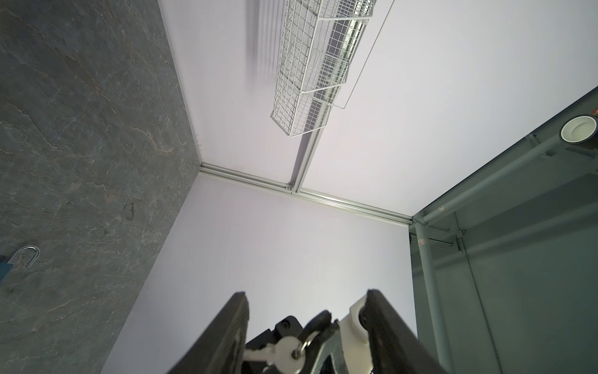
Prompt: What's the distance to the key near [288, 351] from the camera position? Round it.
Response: approximately 0.10 m

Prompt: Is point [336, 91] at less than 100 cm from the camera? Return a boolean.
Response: true

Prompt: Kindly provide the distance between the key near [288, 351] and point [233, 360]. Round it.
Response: approximately 0.03 m

